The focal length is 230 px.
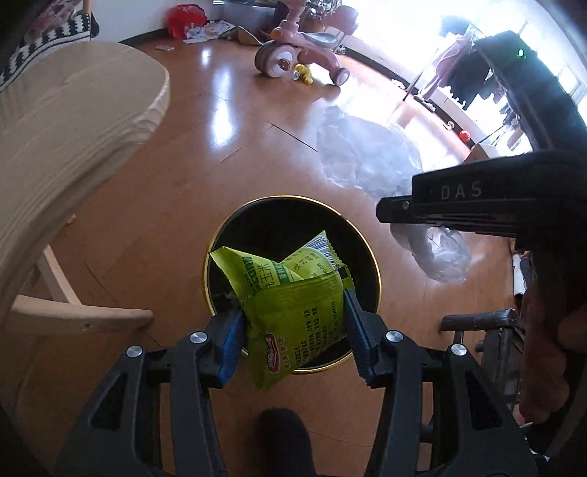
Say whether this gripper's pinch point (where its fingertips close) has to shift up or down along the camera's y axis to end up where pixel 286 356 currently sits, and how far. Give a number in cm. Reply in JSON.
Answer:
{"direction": "down", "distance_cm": 2.0}

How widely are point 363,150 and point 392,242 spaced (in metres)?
0.690

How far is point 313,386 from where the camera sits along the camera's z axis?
447mm

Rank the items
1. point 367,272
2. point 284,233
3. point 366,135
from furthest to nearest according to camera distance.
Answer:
point 284,233 > point 367,272 > point 366,135

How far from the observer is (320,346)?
0.342ft

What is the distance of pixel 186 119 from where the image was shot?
2.301 feet

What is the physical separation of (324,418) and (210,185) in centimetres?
69.2

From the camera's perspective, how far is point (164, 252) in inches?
18.86

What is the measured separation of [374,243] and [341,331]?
64.3 cm

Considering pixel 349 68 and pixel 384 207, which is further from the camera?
pixel 349 68

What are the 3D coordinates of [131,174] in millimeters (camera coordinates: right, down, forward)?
(-490, -195, 533)

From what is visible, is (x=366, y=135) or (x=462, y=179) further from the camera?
(x=366, y=135)

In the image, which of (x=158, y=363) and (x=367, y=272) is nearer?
(x=158, y=363)

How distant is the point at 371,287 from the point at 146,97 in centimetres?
35.5

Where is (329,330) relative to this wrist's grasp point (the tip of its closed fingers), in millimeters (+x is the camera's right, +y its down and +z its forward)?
(18, 11, -26)

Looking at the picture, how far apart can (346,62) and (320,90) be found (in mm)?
1222

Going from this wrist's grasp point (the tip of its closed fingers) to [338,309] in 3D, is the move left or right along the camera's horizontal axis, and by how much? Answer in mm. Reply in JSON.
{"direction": "right", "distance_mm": 22}

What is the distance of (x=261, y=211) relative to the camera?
0.325 m

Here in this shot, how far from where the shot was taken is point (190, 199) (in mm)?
566

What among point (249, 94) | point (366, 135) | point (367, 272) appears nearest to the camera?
point (366, 135)

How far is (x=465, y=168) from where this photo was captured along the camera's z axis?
0.063 meters

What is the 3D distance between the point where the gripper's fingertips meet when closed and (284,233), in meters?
0.264

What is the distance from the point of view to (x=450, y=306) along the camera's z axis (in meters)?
0.701

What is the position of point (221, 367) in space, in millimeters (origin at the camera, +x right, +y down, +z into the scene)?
(-24, 43, 64)

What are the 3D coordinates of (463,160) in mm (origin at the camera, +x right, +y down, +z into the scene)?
(1653, -761, 1642)

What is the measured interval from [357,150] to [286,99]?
105.3 cm

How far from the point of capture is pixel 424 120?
171.0 cm
